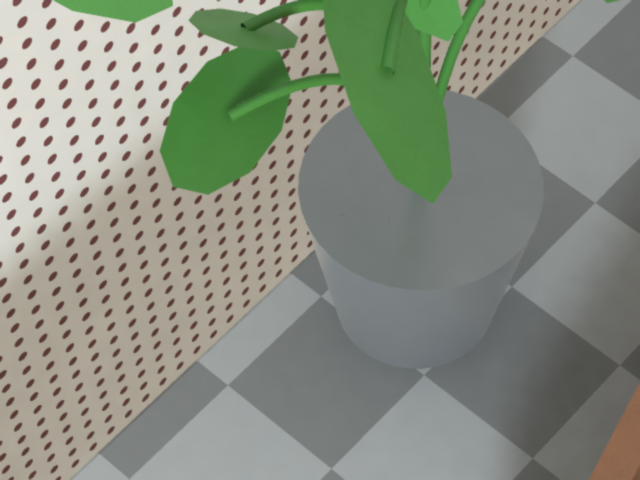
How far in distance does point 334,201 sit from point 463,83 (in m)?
0.606

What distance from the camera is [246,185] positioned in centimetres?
116.7

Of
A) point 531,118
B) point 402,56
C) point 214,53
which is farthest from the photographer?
point 214,53

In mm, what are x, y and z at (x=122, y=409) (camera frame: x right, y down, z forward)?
(-120, 103, 1216)

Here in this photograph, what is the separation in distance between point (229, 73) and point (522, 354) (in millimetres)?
222

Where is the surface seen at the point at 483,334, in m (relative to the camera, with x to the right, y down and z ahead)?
(0.066, 0.038, 0.804)

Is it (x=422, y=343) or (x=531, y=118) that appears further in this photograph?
(x=531, y=118)

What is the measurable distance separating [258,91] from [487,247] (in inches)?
5.21

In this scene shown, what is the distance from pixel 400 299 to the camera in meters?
0.732

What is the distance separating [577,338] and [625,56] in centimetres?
14.7

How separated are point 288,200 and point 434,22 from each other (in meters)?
0.599

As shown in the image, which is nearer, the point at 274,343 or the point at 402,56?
the point at 402,56

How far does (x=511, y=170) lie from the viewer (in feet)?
2.459

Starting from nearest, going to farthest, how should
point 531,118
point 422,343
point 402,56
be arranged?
point 402,56 → point 422,343 → point 531,118

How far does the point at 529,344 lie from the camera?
31.65 inches

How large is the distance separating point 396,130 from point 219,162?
0.143 m

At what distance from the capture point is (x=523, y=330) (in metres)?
0.807

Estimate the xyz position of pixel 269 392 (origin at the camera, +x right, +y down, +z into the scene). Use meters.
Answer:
(-0.020, 0.061, 0.793)

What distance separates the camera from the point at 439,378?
0.796m

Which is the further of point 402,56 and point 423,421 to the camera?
point 423,421

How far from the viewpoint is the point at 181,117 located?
0.618 m

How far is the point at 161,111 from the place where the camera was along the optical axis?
3.401 ft

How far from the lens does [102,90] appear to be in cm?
97.8
